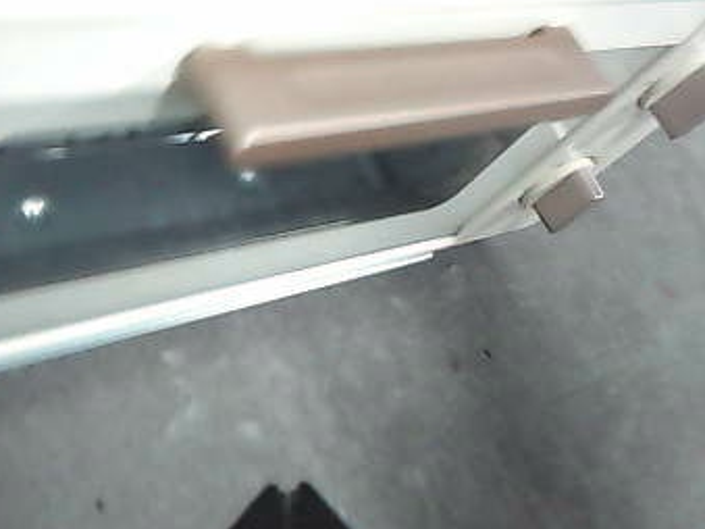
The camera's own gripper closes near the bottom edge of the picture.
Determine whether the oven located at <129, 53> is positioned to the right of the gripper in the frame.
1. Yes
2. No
2. No
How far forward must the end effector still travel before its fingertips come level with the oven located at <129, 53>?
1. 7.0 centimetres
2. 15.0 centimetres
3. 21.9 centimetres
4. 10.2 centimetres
4. 10.2 centimetres
